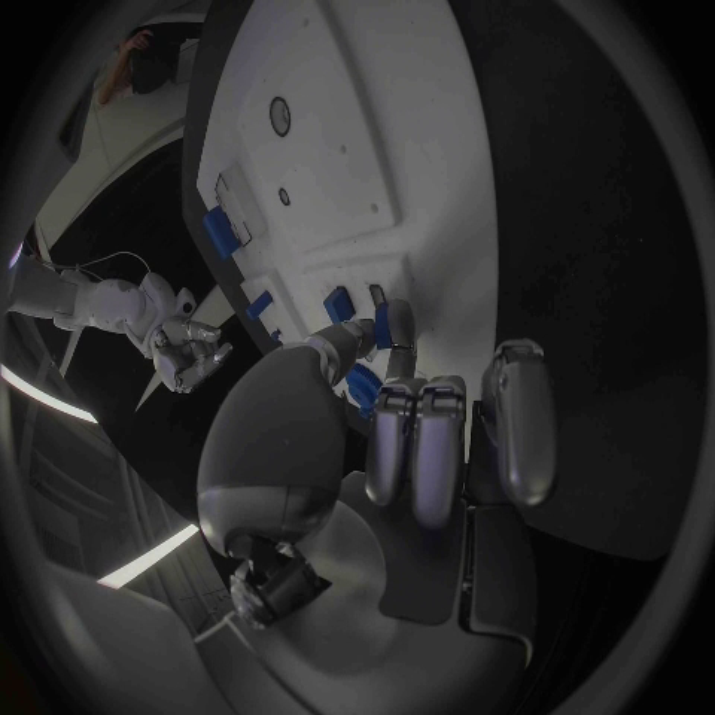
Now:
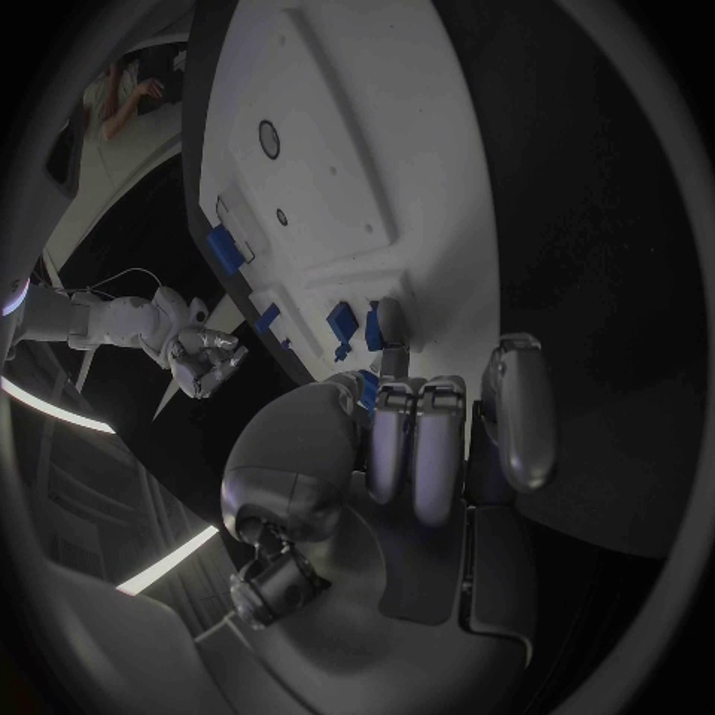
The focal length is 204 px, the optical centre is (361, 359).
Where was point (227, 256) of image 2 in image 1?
[221, 240]
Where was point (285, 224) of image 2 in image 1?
[287, 204]
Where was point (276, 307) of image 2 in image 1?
[268, 295]
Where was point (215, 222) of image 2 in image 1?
[211, 204]
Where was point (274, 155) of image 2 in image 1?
[284, 133]
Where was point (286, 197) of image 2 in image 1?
[291, 176]
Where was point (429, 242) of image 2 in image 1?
[432, 225]
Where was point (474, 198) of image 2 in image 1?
[478, 185]
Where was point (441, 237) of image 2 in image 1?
[444, 221]
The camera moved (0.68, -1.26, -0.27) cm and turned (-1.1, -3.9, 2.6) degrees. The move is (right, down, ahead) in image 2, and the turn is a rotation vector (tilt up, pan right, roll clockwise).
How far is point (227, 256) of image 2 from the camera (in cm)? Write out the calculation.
Match in image 1: (221, 240)
Lens distortion: too large to triangulate
Depth by eye: about 24.2 cm
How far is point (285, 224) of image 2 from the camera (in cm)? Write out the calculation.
Match in image 1: (287, 204)
Lens distortion: too large to triangulate
Depth by eye: about 14.4 cm
